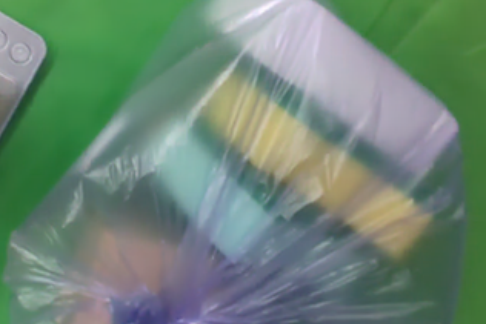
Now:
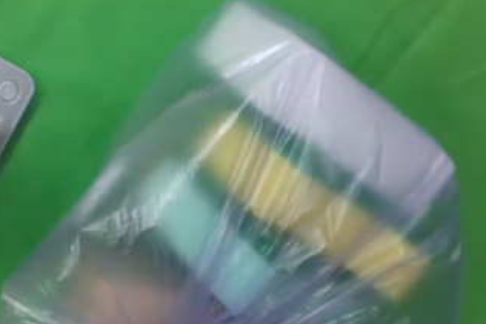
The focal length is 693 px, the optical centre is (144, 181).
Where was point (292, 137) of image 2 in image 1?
[291, 88]
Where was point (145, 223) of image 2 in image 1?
[145, 169]
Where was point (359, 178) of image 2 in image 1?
[356, 130]
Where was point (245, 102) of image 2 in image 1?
[242, 51]
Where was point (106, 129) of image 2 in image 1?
[116, 94]
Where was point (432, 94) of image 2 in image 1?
[443, 66]
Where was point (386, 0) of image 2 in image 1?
out of view
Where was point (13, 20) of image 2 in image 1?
out of view
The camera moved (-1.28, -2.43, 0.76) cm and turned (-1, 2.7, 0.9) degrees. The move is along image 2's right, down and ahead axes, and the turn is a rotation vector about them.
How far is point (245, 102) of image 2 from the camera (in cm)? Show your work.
Match in image 1: (242, 51)
Lens distortion: small
Without the rotation = (242, 51) rotated by (1, -2.7, -0.9) degrees = (207, 38)
Shift in y = 38 - 102 = -64 px
Pixels from centre = 38 - 181 = -143 px
Depth = (focal length × move down - pixels from centre × move ahead) / shift = (693 × (-2.43) - (-143) × 0.76) / (-64) = (-1683.99 - (-108.68)) / (-64) = -1575.31 / (-64) = 24.6 cm
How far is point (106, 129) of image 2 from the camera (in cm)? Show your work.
Match in image 1: (116, 94)
Lens distortion: small
Without the rotation = (116, 94) rotated by (1, -2.7, -0.9) degrees = (82, 82)
Shift in y = 82 - 129 = -47 px
Pixels from centre = 82 - 181 = -99 px
Depth = (focal length × move down - pixels from centre × move ahead) / shift = (693 × (-2.43) - (-99) × 0.76) / (-47) = (-1683.99 - (-75.24)) / (-47) = -1608.75 / (-47) = 34.2 cm
